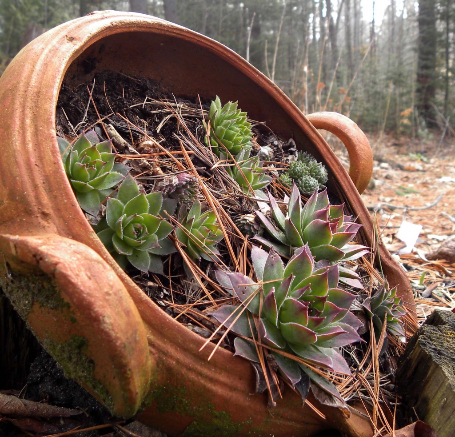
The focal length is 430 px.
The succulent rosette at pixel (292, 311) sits 11 inches from the camera.
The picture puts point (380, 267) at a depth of 17 inches.
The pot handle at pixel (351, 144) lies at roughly 18 inches from the camera.
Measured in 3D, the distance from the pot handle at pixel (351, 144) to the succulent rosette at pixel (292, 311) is 10 inches.
